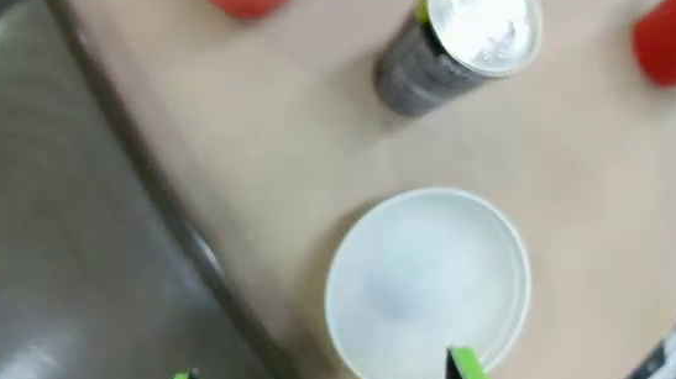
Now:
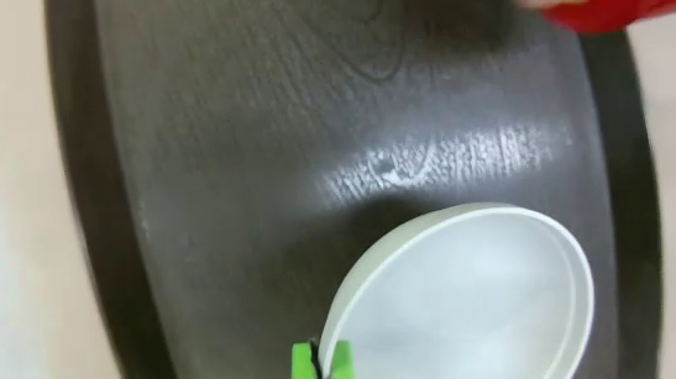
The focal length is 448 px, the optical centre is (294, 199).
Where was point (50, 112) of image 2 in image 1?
out of view
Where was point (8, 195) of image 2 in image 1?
out of view
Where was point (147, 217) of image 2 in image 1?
out of view
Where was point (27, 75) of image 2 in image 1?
out of view
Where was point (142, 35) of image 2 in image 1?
out of view
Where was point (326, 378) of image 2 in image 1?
on the gripper
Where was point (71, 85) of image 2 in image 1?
out of view
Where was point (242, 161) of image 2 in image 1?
out of view
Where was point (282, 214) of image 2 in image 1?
out of view
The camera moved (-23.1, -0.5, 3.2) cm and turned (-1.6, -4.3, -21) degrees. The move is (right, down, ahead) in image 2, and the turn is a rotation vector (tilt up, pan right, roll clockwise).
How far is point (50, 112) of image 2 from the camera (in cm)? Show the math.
In image 1: out of view, so can't triangulate
Depth ≈ 20.8 cm
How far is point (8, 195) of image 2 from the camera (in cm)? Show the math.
In image 1: out of view, so can't triangulate
Depth ≈ 21.0 cm
